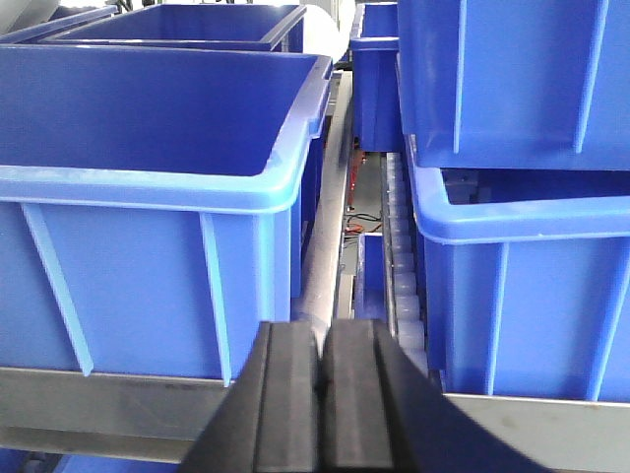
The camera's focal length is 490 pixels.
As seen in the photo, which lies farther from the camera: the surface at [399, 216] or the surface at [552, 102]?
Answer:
The surface at [399, 216]
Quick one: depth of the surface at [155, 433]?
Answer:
35.3 centimeters
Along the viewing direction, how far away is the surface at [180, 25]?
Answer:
106.2 centimeters
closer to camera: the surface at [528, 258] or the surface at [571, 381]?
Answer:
The surface at [528, 258]
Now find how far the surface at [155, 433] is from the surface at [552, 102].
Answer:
34.6 centimeters
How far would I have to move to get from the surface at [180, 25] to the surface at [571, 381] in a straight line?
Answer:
102.2 centimeters
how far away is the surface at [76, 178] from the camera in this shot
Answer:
25.4 centimeters
